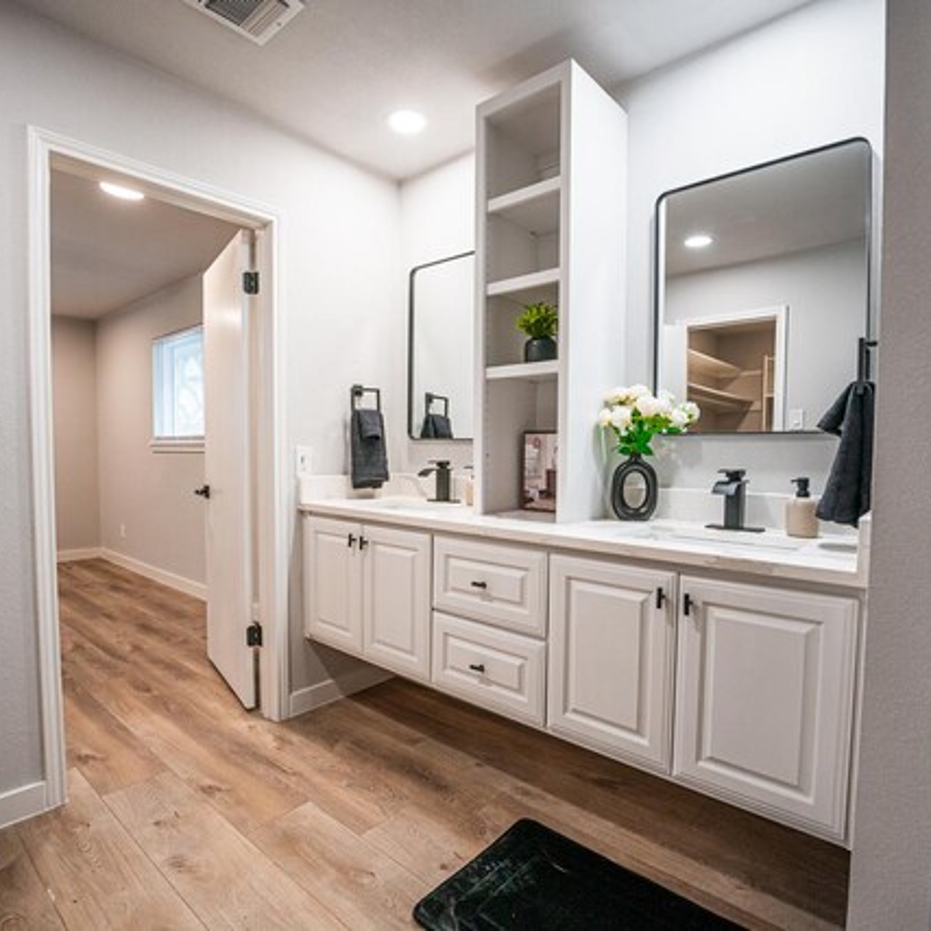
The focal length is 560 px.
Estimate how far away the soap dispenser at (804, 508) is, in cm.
165.7
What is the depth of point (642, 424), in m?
1.93
